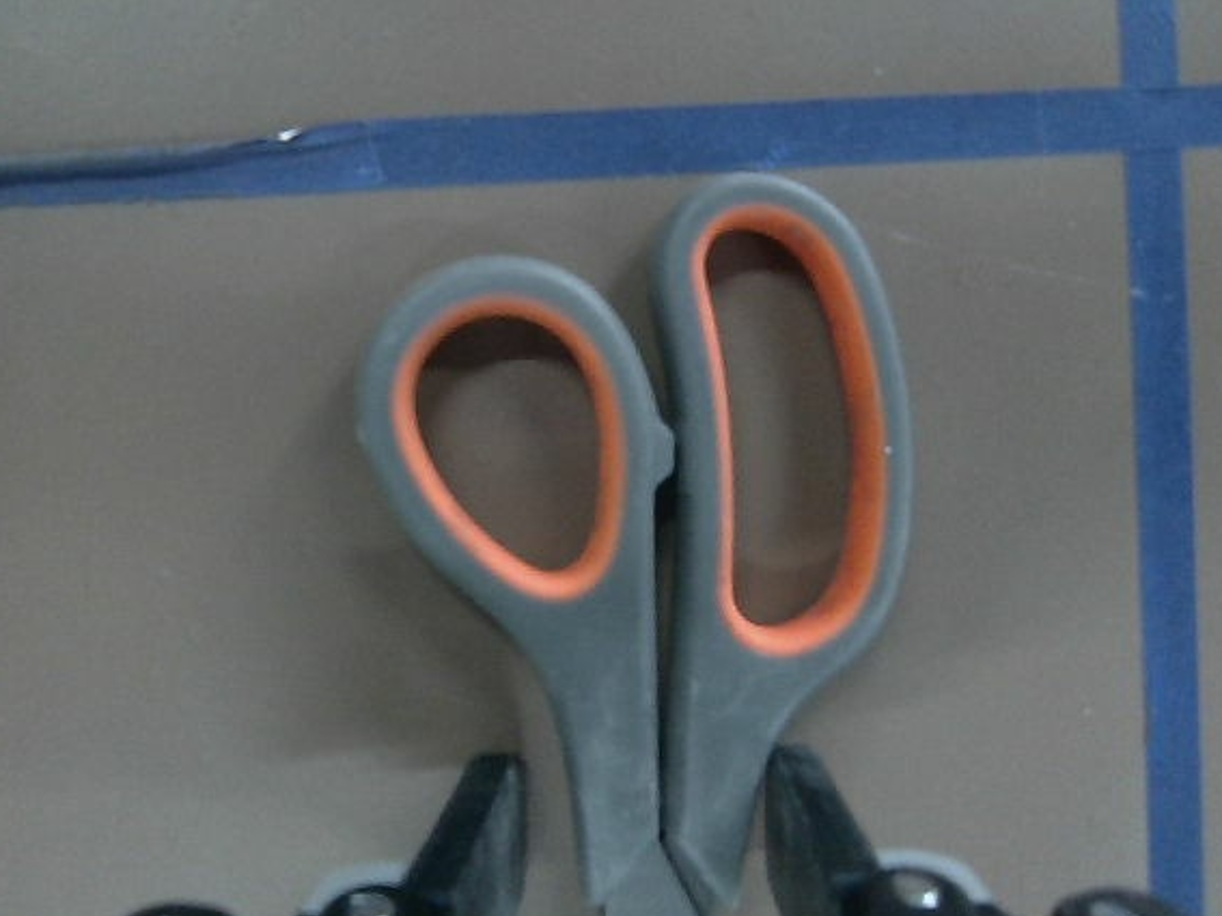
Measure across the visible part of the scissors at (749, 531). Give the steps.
Actual span ≈ 6.6 cm
Endpoints: (514, 641), (911, 456)
Apparent span = √((911 - 514)² + (641 - 456)²) = 438 px
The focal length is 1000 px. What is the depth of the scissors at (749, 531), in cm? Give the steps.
Distance = focal length · actual span / apparent span = 1000 · 6.6 / 438 = 15.1 cm
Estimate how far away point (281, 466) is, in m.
0.145
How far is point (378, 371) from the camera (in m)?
0.141
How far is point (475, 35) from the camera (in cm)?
14.4
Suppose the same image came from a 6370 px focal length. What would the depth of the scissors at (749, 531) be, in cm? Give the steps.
Distance = focal length · actual span / apparent span = 6370 · 6.6 / 438 = 96.0 cm
